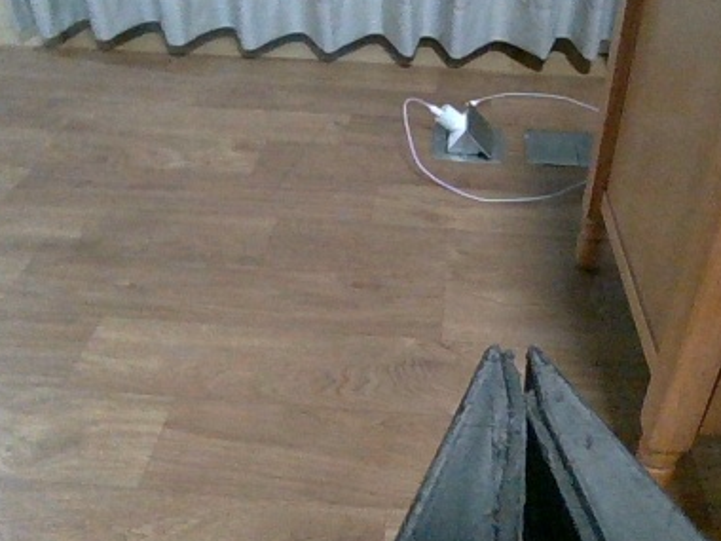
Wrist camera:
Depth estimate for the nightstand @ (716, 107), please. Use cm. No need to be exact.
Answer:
50 cm or so.
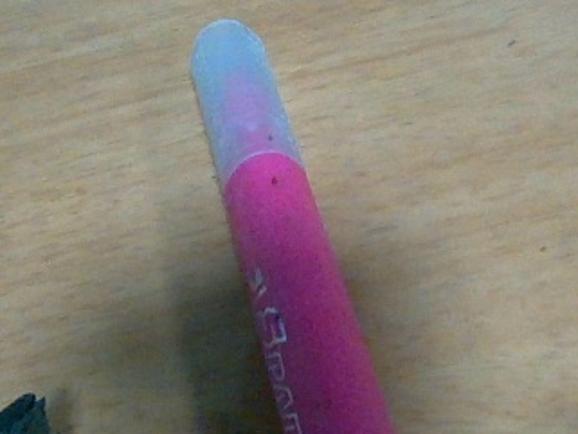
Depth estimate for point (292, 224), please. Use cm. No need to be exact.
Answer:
11 cm or so.
